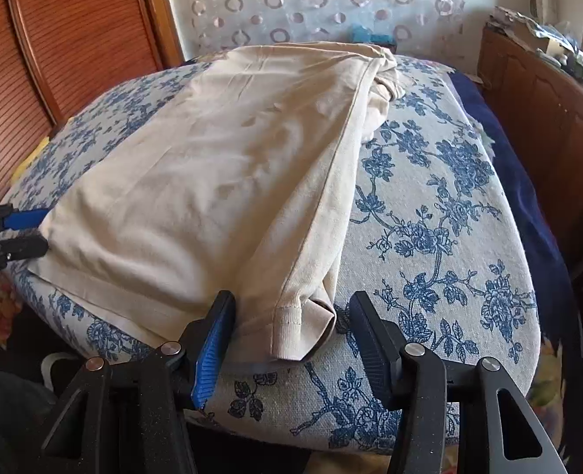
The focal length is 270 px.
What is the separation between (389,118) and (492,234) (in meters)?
0.143

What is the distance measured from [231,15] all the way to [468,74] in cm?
187.9

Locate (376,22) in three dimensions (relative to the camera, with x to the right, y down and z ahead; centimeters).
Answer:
(60.5, -151.2, 140.0)

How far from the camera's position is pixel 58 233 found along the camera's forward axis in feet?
0.526

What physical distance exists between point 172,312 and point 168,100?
0.313 metres

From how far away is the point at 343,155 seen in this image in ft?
0.461

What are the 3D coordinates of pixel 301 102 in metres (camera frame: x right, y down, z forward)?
(0.008, -0.103, 0.190)

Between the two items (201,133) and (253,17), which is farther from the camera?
(253,17)

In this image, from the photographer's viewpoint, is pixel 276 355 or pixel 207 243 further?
pixel 207 243

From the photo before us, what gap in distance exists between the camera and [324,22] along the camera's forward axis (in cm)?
150.0

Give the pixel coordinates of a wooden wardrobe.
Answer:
[58, 33]

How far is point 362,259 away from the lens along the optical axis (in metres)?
0.141

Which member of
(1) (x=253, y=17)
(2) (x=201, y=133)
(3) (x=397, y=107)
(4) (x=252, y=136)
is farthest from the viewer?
(1) (x=253, y=17)

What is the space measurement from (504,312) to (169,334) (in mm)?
177

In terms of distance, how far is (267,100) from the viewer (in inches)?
8.93

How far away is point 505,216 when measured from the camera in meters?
0.143

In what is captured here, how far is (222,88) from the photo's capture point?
0.875 feet

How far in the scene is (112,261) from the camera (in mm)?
141
